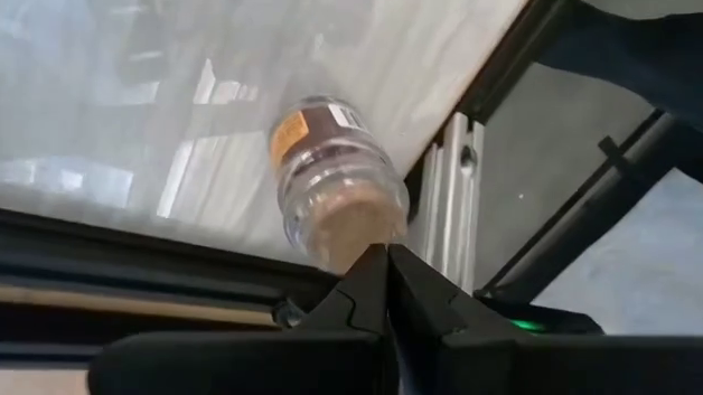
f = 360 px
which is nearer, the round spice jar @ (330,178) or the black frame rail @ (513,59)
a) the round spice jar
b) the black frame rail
a
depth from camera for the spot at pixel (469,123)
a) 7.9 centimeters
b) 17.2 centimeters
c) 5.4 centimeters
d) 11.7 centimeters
b
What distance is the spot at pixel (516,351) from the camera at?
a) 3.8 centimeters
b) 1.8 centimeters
a
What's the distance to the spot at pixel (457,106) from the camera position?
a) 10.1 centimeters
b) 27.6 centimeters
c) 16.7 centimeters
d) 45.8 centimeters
c
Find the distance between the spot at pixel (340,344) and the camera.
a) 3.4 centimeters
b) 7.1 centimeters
a
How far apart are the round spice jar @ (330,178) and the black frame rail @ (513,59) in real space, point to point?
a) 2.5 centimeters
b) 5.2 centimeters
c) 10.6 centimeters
c
